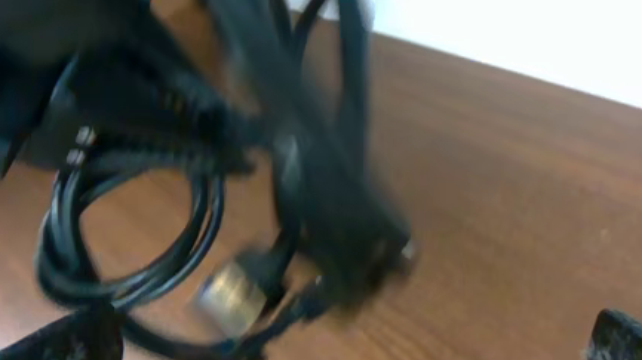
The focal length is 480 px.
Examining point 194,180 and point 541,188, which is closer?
point 194,180

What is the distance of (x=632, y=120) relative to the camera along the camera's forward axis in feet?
1.78

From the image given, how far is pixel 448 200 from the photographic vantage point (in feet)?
1.77

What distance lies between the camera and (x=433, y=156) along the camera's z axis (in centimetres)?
58.7

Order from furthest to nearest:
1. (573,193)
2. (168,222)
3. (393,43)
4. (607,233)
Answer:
(393,43) → (168,222) → (573,193) → (607,233)

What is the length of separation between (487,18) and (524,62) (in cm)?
7.9

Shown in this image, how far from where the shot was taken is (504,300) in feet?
1.47

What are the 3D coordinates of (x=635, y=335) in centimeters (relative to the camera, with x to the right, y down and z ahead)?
(5.4, 2.7, 7.9)

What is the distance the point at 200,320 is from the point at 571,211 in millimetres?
407

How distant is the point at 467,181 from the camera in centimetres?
54.8

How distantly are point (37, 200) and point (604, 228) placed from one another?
73.6 centimetres

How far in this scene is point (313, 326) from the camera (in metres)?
0.48

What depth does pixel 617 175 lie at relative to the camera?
50.1 centimetres

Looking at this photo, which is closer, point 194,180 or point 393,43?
point 194,180

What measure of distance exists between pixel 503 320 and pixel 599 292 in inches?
3.66

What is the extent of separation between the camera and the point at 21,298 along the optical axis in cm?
60.8

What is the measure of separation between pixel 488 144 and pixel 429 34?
0.23 m

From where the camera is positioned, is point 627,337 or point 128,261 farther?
point 128,261

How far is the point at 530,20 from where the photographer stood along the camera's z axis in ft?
1.90

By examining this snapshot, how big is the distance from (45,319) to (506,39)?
0.66 metres

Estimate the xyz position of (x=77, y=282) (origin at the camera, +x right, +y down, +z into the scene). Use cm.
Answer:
(-9.6, 4.0, 19.9)

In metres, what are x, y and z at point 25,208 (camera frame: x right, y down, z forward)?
(-0.417, 0.039, 0.718)

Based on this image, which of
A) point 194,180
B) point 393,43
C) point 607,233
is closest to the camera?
point 194,180
